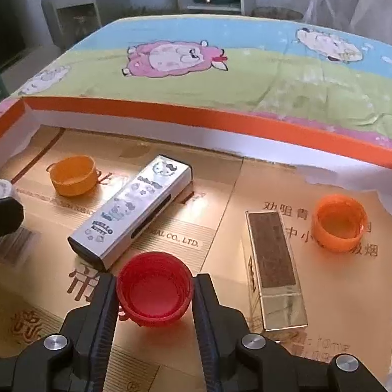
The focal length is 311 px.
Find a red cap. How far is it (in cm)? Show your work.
Position in the image: (154, 294)
Opposite edges: (154, 251), (154, 327)
Size in the image = 327 - 251 = 76 px
Real size ≈ 3.0 cm
Depth = focal length × real size / size in the image = 311 × 3.0 / 76 = 12.3 cm
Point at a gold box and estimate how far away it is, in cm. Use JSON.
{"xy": [273, 268], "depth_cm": 12.0}
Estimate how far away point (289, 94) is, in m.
0.239
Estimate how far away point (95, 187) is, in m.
0.195
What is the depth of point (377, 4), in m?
0.775
